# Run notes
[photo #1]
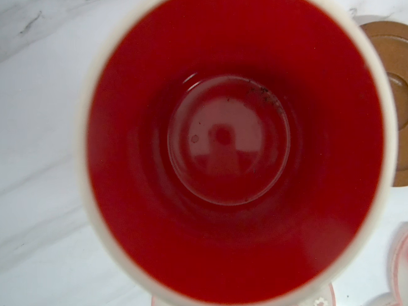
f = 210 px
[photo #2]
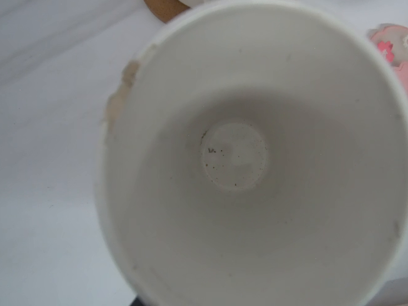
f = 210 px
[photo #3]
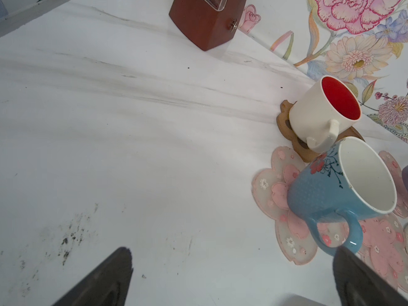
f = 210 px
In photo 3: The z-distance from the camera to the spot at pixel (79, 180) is 21.7 centimeters.
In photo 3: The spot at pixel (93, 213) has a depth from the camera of 20.9 centimeters.
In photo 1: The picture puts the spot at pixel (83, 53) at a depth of 15.8 centimeters.
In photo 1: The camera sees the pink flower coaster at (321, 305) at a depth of 13.7 centimeters.
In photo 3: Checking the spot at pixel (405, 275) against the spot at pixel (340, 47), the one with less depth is the spot at pixel (405, 275).
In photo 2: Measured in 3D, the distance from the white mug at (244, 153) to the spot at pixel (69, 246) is 13.9 centimeters.
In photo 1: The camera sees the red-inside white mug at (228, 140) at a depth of 13.8 centimeters.
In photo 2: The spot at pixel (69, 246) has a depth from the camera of 16.7 centimeters.
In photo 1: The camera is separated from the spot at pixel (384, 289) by 13.3 centimeters.
